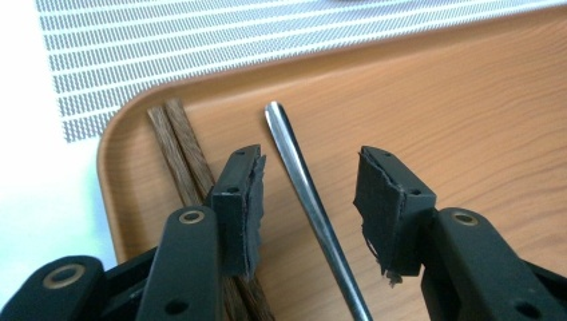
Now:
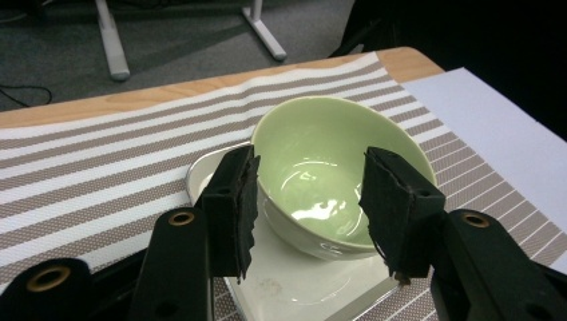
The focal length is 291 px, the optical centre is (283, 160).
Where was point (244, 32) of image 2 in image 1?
out of view
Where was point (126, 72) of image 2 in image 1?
out of view
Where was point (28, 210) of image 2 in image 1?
out of view
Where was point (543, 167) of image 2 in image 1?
out of view
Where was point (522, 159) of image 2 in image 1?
out of view
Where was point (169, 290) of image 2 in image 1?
on the gripper
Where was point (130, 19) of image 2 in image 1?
out of view
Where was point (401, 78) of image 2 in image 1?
out of view
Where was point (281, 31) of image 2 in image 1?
out of view
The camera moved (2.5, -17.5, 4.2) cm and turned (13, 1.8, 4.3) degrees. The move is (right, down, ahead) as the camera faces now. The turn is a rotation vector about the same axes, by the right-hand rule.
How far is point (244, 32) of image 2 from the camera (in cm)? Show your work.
Match in image 1: out of view, so can't triangulate
Estimated depth ≈ 156.0 cm
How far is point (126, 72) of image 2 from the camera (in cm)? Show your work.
Match in image 1: out of view, so can't triangulate
Estimated depth ≈ 116.3 cm
